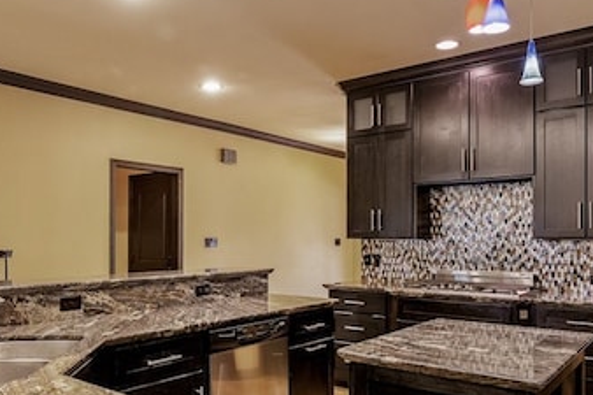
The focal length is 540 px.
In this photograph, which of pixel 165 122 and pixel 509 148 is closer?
pixel 509 148

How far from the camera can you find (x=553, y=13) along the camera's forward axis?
3.62m

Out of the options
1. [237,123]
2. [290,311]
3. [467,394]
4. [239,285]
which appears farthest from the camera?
[237,123]

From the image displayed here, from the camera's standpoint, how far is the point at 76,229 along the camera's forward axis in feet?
17.0

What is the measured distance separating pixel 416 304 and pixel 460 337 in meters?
2.04

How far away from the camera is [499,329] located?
96.6 inches

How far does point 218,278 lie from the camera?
3.71 m

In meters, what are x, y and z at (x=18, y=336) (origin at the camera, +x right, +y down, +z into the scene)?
(-1.22, 0.61, 2.31)

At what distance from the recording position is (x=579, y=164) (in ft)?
12.7

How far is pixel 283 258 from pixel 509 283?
3.69 metres

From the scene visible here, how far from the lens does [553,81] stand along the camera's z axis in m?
4.07

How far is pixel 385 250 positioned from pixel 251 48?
2.27 m

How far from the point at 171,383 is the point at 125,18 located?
7.92 feet

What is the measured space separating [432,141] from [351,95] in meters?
0.97

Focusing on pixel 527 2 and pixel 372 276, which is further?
pixel 372 276

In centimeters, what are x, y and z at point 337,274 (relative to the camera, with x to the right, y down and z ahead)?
(68, 129, 877)

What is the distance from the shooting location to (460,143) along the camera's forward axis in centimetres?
449

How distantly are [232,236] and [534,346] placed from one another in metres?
5.02

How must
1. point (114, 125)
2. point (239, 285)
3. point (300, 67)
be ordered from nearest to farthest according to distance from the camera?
1. point (239, 285)
2. point (300, 67)
3. point (114, 125)

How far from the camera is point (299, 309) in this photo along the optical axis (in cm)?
330

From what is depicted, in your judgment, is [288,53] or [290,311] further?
[288,53]

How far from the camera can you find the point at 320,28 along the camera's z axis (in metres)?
3.85

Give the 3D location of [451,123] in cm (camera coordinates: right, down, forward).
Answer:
(128, -59, 455)
